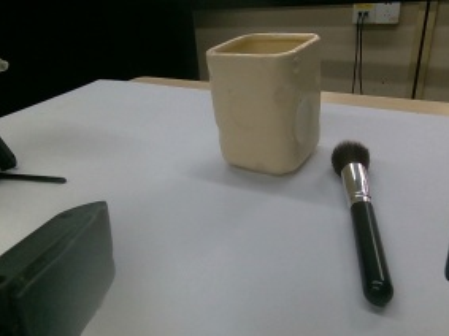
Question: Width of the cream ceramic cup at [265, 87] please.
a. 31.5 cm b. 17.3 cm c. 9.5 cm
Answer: c

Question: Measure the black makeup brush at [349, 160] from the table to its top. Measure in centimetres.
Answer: 2.5 cm.

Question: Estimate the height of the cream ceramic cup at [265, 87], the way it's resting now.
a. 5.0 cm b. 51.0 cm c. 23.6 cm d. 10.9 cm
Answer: d

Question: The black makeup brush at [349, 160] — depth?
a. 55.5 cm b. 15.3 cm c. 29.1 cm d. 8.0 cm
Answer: c

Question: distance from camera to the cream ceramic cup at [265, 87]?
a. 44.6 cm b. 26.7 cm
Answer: b

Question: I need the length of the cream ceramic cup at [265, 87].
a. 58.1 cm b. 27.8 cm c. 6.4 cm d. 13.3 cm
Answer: d

